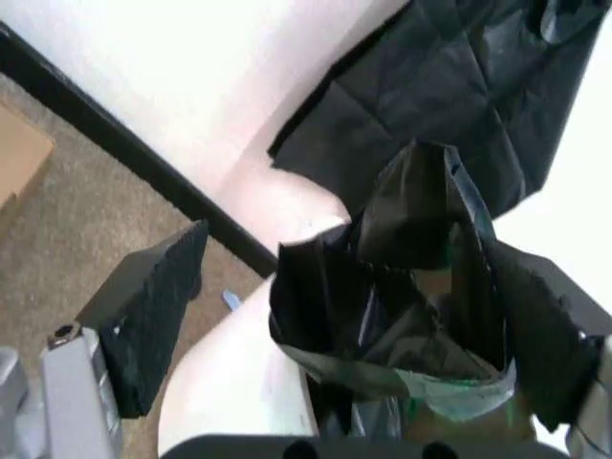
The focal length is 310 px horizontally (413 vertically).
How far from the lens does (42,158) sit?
0.34 meters

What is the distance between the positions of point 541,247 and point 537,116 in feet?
0.93

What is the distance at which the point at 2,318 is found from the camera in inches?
12.43

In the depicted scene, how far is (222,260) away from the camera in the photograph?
1.859ft

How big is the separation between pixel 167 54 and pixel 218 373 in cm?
29.4

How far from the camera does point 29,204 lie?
0.36 m

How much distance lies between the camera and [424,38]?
12.38 inches

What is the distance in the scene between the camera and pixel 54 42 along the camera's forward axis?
374mm

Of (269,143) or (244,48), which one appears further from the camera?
(269,143)

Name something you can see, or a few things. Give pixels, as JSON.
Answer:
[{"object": "bag", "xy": [411, 277]}]

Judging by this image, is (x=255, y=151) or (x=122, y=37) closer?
(x=122, y=37)

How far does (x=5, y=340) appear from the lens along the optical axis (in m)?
0.31

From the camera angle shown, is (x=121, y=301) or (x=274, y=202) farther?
(x=274, y=202)

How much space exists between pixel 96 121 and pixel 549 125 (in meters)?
0.60

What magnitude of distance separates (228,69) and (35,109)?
26.1 cm

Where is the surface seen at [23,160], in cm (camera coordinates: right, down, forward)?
(-30.1, -5.7, 32.4)

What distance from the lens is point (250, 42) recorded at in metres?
0.37

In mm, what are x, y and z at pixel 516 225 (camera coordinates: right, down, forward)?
(372, -9, 545)
